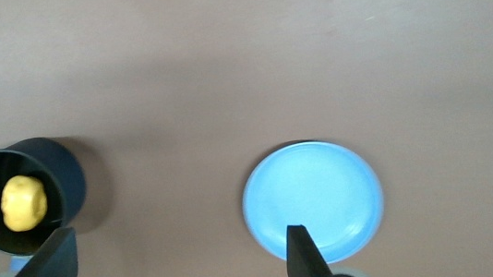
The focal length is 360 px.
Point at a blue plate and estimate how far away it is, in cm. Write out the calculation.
Pixel: (317, 186)
Opposite edges: (244, 195), (382, 206)
Size in the image = sqrt((382 - 244)^2 + (206 - 195)^2) = 138 px
True size: about 20.4 cm
Distance from the camera = focal length * true size / size in the image = 360 * 20.4 / 138 = 53.2 cm
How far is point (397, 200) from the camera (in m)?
0.540
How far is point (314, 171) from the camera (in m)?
0.542
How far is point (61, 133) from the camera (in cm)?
59.6
